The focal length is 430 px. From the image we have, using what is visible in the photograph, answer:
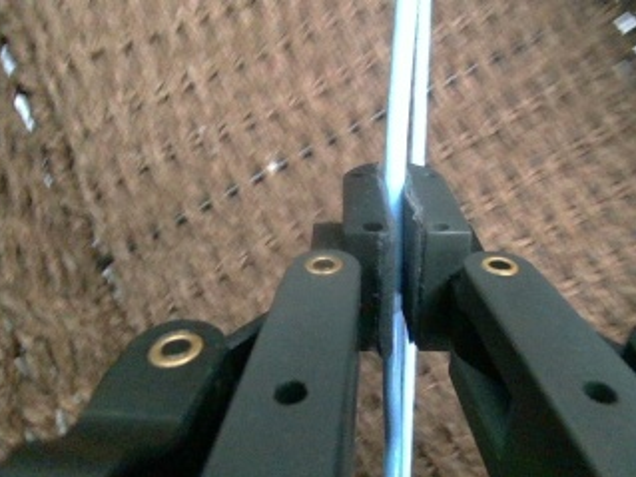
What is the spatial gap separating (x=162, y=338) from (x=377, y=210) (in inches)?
1.97

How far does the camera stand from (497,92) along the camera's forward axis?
183 millimetres

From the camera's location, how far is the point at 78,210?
17.2 cm

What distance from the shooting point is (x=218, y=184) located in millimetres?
175

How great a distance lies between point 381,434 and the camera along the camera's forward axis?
161mm

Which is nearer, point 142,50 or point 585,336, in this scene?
point 585,336

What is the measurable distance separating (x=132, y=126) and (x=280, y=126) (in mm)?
58

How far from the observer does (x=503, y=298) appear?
69 millimetres

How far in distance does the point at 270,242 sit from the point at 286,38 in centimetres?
8.8

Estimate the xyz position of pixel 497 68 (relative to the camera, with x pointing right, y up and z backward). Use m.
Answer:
(0.080, 0.075, -0.185)

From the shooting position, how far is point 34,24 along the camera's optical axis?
0.185 m

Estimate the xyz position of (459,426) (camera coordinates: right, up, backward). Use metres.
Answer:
(0.054, -0.072, -0.161)

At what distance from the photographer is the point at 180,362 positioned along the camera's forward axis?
0.062 metres

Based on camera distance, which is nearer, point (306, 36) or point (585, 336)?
point (585, 336)

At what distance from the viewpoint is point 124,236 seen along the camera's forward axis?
0.563 ft

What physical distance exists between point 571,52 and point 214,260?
181 millimetres

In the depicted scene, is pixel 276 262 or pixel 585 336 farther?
pixel 276 262

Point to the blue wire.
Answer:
[405,90]
